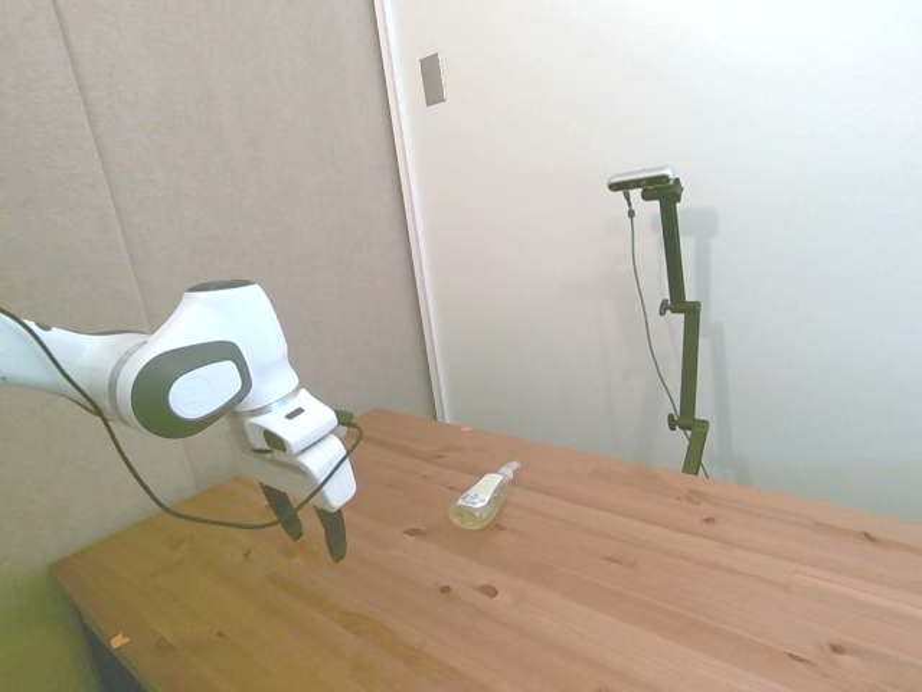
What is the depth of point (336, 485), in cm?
61.3
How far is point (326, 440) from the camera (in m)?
0.616
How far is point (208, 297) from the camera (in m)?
0.568
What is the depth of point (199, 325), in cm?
55.7
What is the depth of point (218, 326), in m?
0.566
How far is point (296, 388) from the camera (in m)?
0.638
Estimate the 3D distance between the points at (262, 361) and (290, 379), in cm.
4.4
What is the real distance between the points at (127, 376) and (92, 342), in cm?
9.6
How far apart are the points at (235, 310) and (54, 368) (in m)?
0.175
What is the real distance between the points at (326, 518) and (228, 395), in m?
0.193
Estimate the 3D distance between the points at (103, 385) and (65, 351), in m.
0.051
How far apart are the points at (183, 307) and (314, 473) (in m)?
0.212
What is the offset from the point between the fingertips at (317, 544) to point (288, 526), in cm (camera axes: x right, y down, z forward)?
-4.0, -1.8, 1.3
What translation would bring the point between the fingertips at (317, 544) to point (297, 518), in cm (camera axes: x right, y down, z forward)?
-3.2, -2.6, 2.2
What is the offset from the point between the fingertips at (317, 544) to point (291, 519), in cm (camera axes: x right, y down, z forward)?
-3.7, -2.6, 1.5
